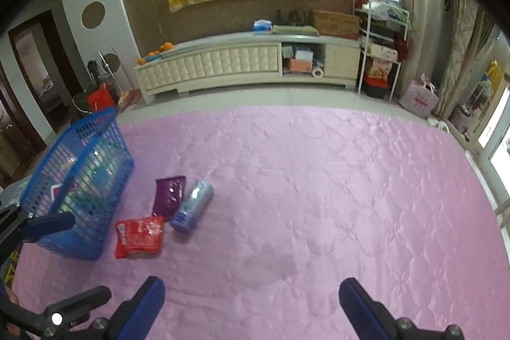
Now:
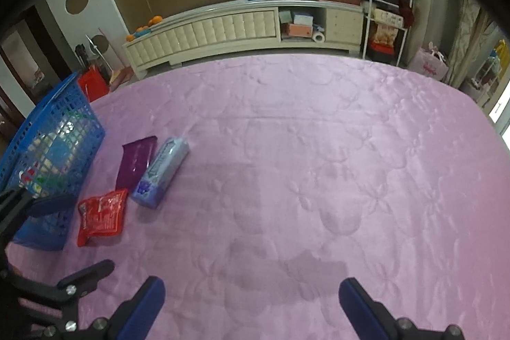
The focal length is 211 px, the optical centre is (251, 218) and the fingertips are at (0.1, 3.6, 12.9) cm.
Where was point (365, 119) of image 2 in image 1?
[346, 169]
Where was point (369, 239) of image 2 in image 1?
[340, 259]
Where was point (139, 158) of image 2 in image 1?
[173, 193]
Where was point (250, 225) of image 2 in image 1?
[259, 248]
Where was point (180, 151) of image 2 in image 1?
[207, 192]
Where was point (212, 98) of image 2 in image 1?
[228, 147]
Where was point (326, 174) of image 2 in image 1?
[313, 214]
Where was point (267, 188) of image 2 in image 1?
[271, 223]
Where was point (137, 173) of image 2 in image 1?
[172, 205]
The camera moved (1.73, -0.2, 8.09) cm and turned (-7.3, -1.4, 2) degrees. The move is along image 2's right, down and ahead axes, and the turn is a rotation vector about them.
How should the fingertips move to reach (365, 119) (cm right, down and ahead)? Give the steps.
Match in image 1: (346, 169)
Lens distortion: too large to triangulate
Depth by eye ~ 20.2 cm
Right of the camera ~ 13.4 cm
Down from the camera ~ -11.6 cm
From the fingertips = (right, down, depth) - fingertips = (13.4, -11.6, 20.2) - (0.1, 3.6, 12.9) = (13.3, -15.2, 7.3) cm
Between the fingers? no
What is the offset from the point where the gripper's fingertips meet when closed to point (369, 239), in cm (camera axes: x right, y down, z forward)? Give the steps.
Match in image 1: (340, 259)
Lens distortion: too large to triangulate
Depth by eye ~ 14.9 cm
Right of the camera ~ 9.4 cm
Down from the camera ~ 1.7 cm
From the fingertips = (right, down, depth) - fingertips = (9.4, 1.7, 14.9) - (0.1, 3.6, 12.9) = (9.3, -1.9, 2.0) cm
Between the fingers? no
